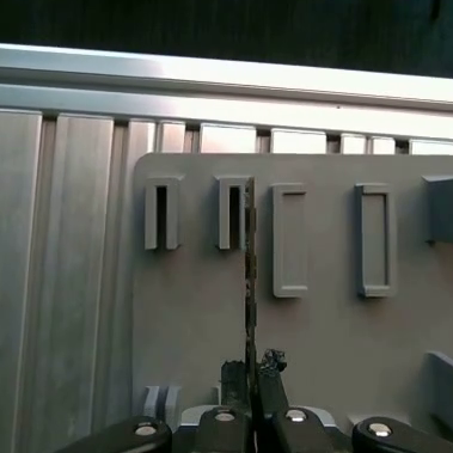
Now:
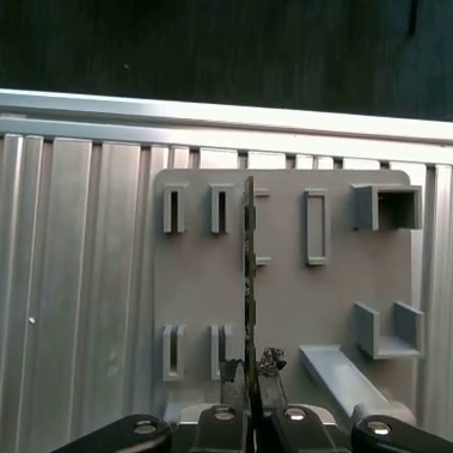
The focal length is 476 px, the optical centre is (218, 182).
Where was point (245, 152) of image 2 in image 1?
[267, 129]
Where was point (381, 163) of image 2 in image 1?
out of view
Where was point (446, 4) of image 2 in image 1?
out of view
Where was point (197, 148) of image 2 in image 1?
[197, 124]
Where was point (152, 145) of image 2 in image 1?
[131, 118]
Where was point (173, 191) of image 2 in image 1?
[161, 187]
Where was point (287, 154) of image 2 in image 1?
[328, 133]
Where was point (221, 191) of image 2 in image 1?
[233, 186]
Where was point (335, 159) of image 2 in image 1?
[397, 140]
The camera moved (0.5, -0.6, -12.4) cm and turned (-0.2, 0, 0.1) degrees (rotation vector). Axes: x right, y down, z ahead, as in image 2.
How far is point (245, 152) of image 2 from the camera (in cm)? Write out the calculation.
In image 1: (267, 129)
Lens distortion: small
With the camera's turn undone = (267, 129) rotated by (0.2, 0, -0.1) degrees = (267, 127)
Disparity in y = 127 - 152 = -25 px
Pixels from centre = 127 - 182 = -55 px
Depth = (focal length * move down - pixels from centre * move ahead) / disparity = (476 * (-0.6) - (-55) * (-12.4)) / (-25) = (-285.6 - 682) / (-25) = -967.6 / (-25) = 38.7 cm
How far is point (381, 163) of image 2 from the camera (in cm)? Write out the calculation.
In image 1: out of view, so can't triangulate
Depth by eye ≈ 39.5 cm
